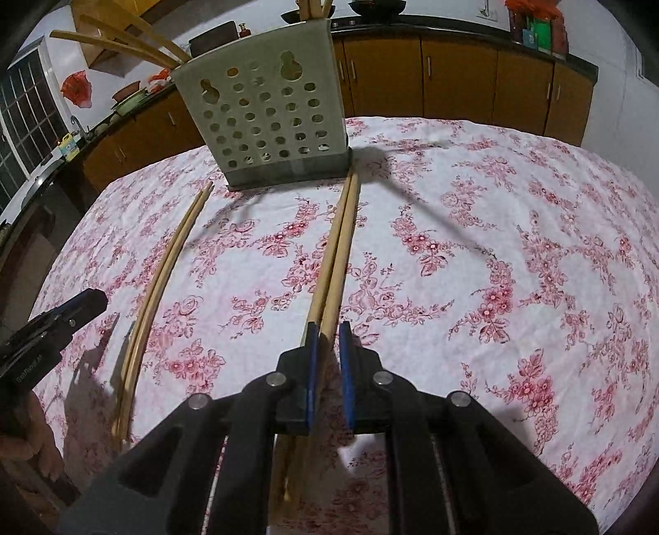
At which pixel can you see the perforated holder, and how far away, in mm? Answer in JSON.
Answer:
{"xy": [264, 119], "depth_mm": 178}

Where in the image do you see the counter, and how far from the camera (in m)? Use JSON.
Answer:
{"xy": [515, 255], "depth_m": 0.141}

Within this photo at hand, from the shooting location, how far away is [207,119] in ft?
0.57

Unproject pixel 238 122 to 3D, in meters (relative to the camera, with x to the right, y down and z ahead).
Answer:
(-0.076, -0.123, 0.179)

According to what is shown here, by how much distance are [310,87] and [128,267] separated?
0.809 feet

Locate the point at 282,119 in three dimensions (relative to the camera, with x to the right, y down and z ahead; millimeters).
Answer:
(-37, -121, 177)

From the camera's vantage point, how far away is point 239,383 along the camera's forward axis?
0.13 m

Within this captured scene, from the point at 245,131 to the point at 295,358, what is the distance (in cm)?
18.9

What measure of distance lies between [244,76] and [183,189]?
187 millimetres

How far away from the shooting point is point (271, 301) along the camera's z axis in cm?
15.5

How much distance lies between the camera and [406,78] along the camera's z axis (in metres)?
0.96

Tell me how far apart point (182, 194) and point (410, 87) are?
1.26 meters

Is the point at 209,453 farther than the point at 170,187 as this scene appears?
No

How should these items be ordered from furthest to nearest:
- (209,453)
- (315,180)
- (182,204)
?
(182,204) > (315,180) > (209,453)

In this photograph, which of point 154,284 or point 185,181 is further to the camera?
point 185,181

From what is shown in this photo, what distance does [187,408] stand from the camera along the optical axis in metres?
0.06

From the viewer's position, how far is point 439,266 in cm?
14.8

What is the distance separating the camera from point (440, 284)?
0.462 feet

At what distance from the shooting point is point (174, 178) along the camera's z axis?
0.31m
